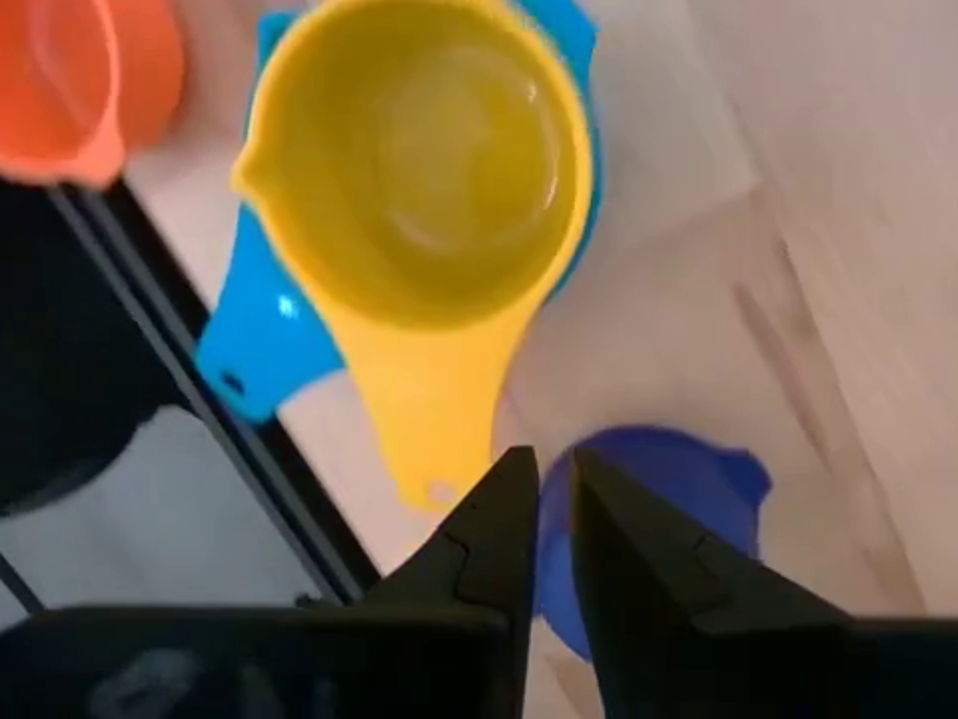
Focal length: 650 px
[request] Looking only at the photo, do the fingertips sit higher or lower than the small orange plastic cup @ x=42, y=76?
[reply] lower
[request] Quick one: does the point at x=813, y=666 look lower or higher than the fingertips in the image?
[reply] lower
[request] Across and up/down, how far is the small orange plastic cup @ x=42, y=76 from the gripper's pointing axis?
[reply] left 6.1 in / up 2.7 in
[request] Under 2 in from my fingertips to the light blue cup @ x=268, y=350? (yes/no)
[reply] no
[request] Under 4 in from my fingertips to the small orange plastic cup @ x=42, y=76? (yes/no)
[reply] no
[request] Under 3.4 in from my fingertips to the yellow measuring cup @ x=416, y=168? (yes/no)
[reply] no
